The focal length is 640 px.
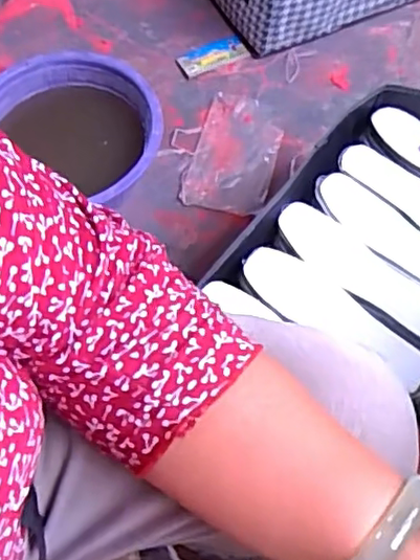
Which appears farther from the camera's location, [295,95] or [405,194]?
[295,95]

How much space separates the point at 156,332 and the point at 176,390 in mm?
31

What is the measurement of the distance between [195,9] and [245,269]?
2.178 ft

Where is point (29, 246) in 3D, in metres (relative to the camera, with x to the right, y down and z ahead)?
(-0.082, -0.015, 0.287)

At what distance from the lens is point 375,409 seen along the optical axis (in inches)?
14.83

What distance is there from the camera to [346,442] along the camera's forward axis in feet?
1.033

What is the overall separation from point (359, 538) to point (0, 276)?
0.191 metres

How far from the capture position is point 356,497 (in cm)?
30.2

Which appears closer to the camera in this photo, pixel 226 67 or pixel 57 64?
pixel 57 64

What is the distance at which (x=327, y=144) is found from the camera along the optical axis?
2.718 ft

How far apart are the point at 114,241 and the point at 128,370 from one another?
68mm

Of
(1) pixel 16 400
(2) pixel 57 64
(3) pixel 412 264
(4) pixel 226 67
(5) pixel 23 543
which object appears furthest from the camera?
(4) pixel 226 67

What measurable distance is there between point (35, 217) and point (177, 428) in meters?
0.122

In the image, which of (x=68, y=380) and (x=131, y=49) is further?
(x=131, y=49)

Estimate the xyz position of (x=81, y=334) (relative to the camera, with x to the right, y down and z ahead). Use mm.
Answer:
(-66, 27, 331)

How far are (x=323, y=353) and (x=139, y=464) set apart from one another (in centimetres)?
12.6

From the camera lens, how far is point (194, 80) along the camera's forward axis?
1.095m

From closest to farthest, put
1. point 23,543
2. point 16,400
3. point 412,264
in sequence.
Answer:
point 16,400
point 23,543
point 412,264

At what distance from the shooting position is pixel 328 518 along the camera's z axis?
0.984ft

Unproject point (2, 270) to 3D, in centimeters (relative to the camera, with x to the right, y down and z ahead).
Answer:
(-9.1, -0.4, 27.8)

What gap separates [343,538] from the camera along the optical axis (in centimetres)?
29.6

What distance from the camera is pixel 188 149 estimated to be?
3.376 feet

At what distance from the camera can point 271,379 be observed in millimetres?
331
